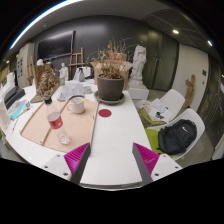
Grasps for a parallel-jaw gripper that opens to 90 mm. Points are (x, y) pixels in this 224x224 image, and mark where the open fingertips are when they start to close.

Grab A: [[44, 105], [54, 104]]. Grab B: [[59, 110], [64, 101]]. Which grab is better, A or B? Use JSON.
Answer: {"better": "A", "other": "misses"}

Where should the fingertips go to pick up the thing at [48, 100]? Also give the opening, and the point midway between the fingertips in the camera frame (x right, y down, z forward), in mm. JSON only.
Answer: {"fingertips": [[44, 109], [56, 101]], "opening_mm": 58, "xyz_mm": [-224, -21, 257]}

